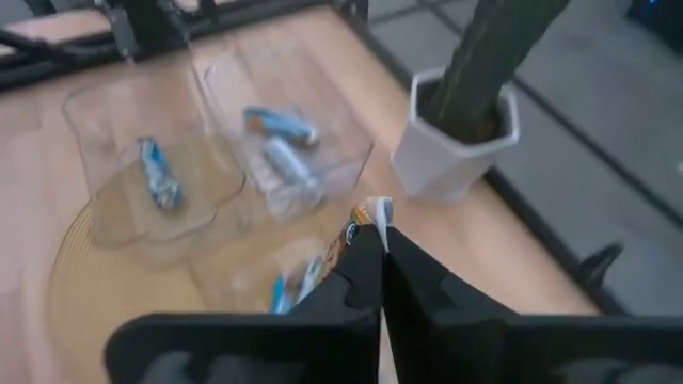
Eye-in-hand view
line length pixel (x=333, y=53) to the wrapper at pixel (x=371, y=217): 0.621 m
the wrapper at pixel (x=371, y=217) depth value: 0.114 m
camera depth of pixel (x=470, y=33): 0.321 m
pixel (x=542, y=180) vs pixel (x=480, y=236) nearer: pixel (x=480, y=236)
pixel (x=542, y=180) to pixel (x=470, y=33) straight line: 1.515 m
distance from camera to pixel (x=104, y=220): 0.471 m
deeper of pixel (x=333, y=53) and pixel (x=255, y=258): pixel (x=333, y=53)
